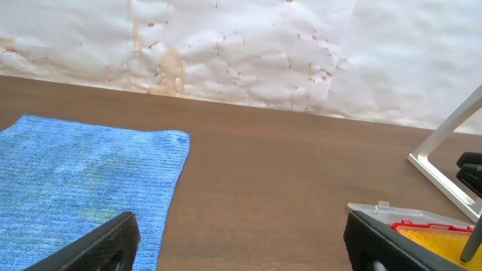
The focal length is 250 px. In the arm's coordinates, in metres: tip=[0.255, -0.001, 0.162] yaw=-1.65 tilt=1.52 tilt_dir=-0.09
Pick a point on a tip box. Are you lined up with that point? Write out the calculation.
Tip box: at (433, 229)
Where the gripper would land, going straight down: below the picture
Gap right in the picture: about 0.228 m
Gap up in the picture: about 0.125 m
Picture right, in the arm's axes = (cos(yaw), sin(yaw)) = (cos(-1.65), sin(-1.65)) = (-0.079, -0.997)
Picture up, in the arm's axes = (-sin(yaw), cos(yaw)) = (0.997, -0.079)
Move = gap right * picture right + gap up * picture up = 0.228 * (-0.079, -0.997) + 0.125 * (0.997, -0.079) = (0.107, -0.237) m
New position = tip + move = (0.255, -0.001) + (0.107, -0.237) = (0.362, -0.238) m
Distance to move = sqrt(0.107^2 + (-0.237)^2) = 0.260 m
Lined up (within 0.02 m)? 0.260 >= 0.02, so no
